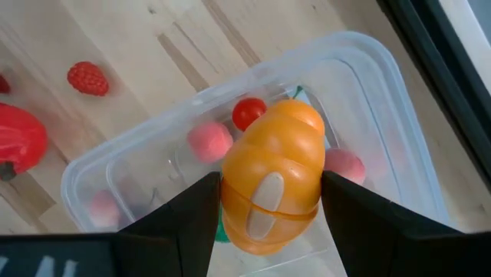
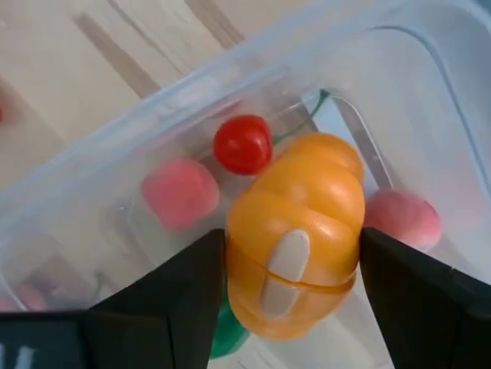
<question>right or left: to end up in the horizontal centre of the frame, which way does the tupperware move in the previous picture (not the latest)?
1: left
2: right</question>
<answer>2</answer>
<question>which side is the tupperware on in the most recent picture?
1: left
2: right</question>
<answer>2</answer>
